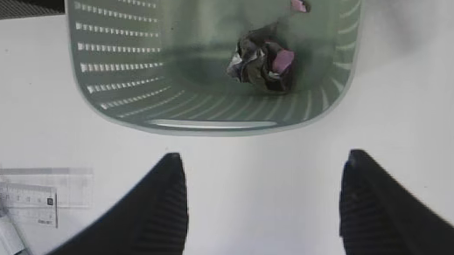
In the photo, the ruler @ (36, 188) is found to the left of the gripper.
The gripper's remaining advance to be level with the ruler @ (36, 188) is 0.160 meters.
